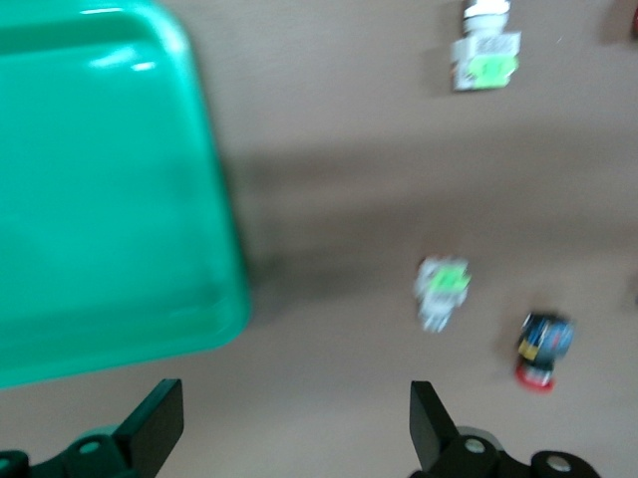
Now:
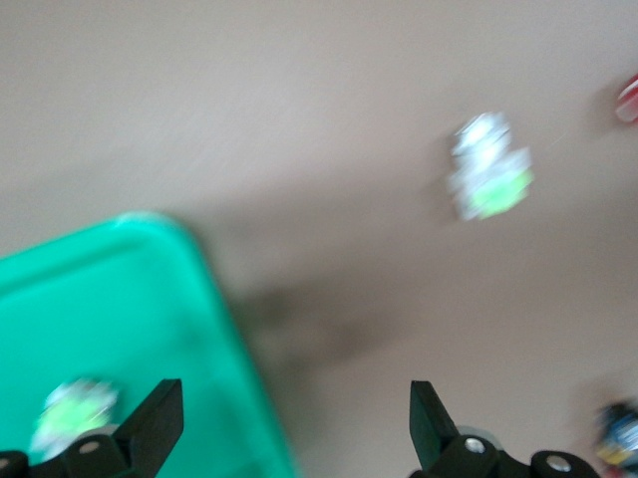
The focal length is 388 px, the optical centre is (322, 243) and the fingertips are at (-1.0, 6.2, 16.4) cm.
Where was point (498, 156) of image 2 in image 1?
[500, 31]
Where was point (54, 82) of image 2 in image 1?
out of view
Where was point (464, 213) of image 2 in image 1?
[460, 81]
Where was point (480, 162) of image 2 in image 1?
[488, 28]
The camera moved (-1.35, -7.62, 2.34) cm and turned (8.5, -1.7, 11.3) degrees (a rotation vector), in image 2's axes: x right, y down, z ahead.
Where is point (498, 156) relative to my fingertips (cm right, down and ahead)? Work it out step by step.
Same point in image 1: (500, 31)
Lens distortion: small
Corrected for the turn = (500, 31) rotated by (-8.5, 1.7, -11.3) degrees = (464, 69)
Disparity in y = 69 - 156 = -87 px
Pixels from centre = 69 - 243 = -174 px
Depth = (focal length * move down - pixels from centre * move ahead) / disparity = (388 * (-7.62) - (-174) * 2.34) / (-87) = (-2956.56 - (-407.16)) / (-87) = -2549.4 / (-87) = 29.3 cm
Right of the camera: about 13.5 cm
Down from the camera: about -6.6 cm
Offset = (right, down, depth) - fingertips = (13.5, -6.6, 29.3) - (-1.0, 6.2, 16.4) = (14.5, -12.8, 12.9) cm
Would closing now pinch that exact spot? no
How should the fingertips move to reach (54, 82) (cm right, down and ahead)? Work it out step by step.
Same point in image 1: out of view, so can't triangulate
Depth: about 23.8 cm
Right of the camera: about -16.6 cm
Down from the camera: about -10.0 cm
Offset = (right, down, depth) - fingertips = (-16.6, -10.0, 23.8) - (-1.0, 6.2, 16.4) = (-15.6, -16.2, 7.4) cm
Would closing now pinch that exact spot? no
